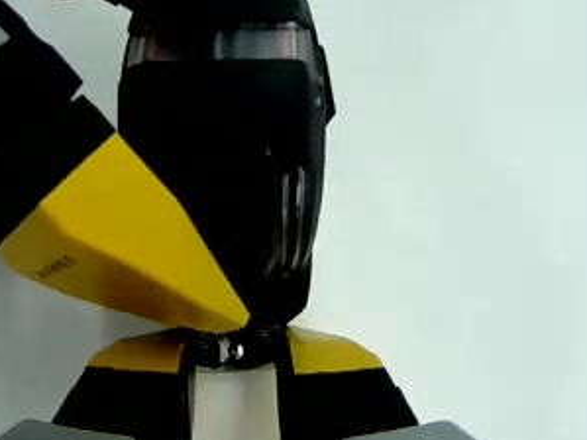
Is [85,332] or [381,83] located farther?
[381,83]

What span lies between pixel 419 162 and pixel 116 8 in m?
0.175

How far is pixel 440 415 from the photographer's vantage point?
0.128m

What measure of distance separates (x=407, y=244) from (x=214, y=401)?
86mm

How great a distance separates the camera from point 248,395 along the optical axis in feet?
0.415

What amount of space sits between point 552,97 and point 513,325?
0.411ft

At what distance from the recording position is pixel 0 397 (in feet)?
0.372

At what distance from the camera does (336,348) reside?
0.099m

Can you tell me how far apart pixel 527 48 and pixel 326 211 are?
0.163 metres

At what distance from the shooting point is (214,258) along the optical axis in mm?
84

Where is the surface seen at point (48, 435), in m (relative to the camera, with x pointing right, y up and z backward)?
(-0.039, -0.040, -0.056)

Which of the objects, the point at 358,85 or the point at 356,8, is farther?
the point at 356,8

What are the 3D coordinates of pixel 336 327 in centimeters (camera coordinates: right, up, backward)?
(1.5, -3.6, -13.8)

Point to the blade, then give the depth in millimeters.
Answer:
[238,342], 117 millimeters

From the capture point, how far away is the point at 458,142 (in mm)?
171

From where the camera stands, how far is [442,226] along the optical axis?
0.155 metres

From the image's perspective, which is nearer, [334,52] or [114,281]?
[114,281]

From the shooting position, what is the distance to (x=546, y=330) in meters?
0.141
